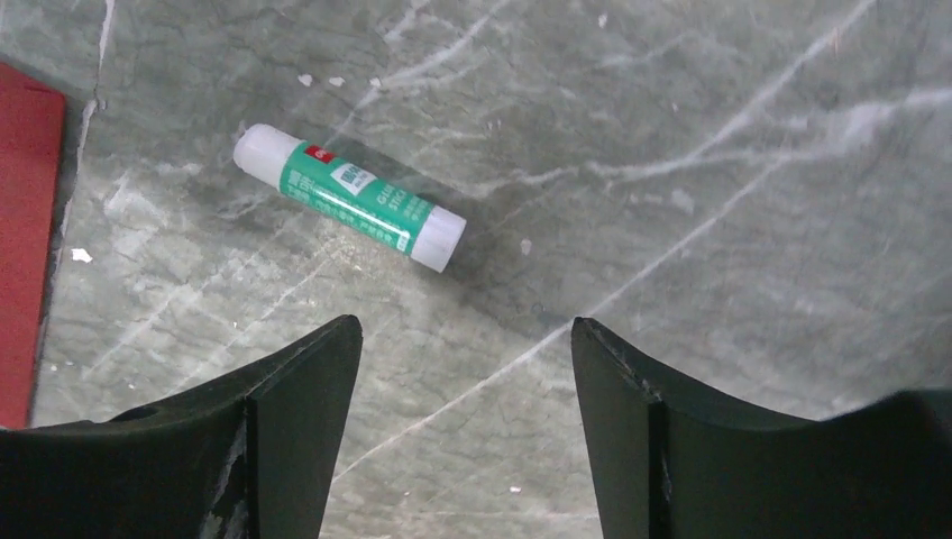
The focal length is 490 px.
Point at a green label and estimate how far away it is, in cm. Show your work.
Position in the image: (378, 208)
Opposite edges: (286, 163), (420, 230)
Apparent size = sqrt((420 - 286)^2 + (230 - 163)^2) = 150 px
Physical size: about 4.7 cm
Distance from the camera = focal length * physical size / apparent size = 490 * 4.7 / 150 = 15.4 cm
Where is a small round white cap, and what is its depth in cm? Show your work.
Position in the image: (441, 233)
Opposite edges: (425, 264), (451, 213)
Apparent size = sqrt((451 - 425)^2 + (264 - 213)^2) = 57 px
Physical size: about 1.9 cm
Distance from the camera = focal length * physical size / apparent size = 490 * 1.9 / 57 = 16.3 cm
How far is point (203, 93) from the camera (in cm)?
16.8
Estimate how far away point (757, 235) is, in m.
0.163
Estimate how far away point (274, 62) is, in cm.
16.2
